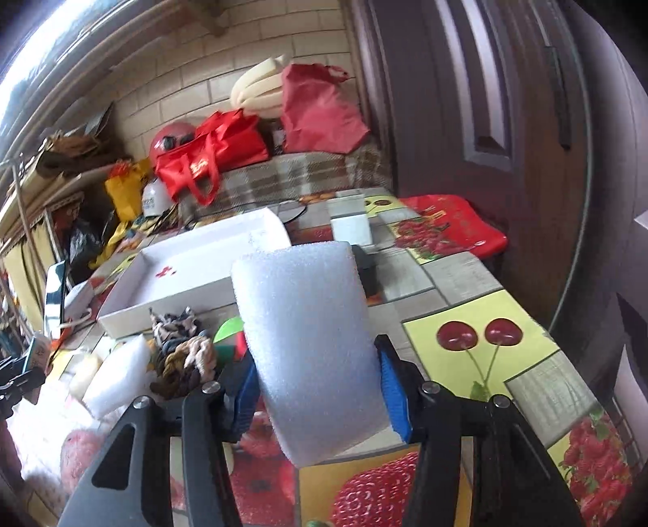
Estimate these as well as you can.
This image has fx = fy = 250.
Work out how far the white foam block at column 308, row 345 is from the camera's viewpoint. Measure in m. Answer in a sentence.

From the viewpoint of this photo, the white foam block at column 308, row 345 is 0.090 meters away.

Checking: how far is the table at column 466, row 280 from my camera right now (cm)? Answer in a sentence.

The camera sees the table at column 466, row 280 at a depth of 25.0 centimeters.

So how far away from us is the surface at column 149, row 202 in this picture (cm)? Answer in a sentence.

The range from the camera to the surface at column 149, row 202 is 82.3 centimeters.

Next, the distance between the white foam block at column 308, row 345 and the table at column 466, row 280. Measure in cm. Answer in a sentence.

The straight-line distance between the white foam block at column 308, row 345 and the table at column 466, row 280 is 23.3 centimeters.

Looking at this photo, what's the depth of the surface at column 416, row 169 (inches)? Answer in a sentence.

The surface at column 416, row 169 lies at roughly 27.9 inches from the camera.

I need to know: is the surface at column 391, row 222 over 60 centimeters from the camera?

No.

